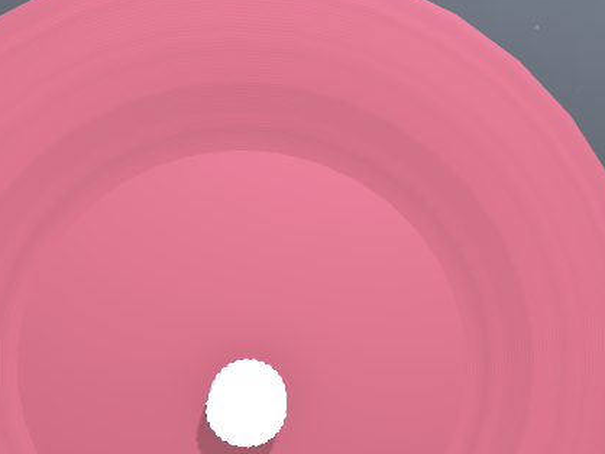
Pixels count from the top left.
- please estimate depth for the plate at pixel <214, 237>
[centimetres] A rough figure will do. Number only.
= 21
- What's the distance from my viewpoint to the cap at pixel <246, 402> in centimetres? A rough figure will do. Number only.
= 21
- Point <498, 151> — depth in centimetres? A rough figure will do. Number only.
= 20
- In this photo, does point <595, 434> lie less than 40 cm from the point the shot was taken from?
= yes
- What is the depth value of point <236, 41> in centimetres? A rough figure will do. Number only.
= 19
- Say the depth of point <80, 38>. [centimetres] A rough figure will do. Number only.
= 19
